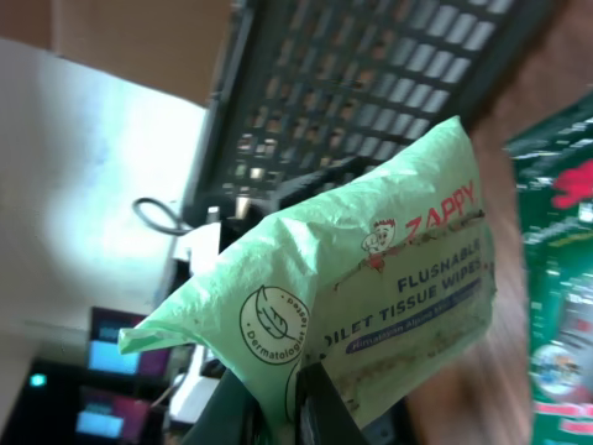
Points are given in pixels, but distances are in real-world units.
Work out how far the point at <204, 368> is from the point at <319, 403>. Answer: 41.7 cm
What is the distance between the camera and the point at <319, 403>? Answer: 6.7 cm
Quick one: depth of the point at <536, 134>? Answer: 34.8 cm
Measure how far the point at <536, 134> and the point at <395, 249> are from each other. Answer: 31.2 cm
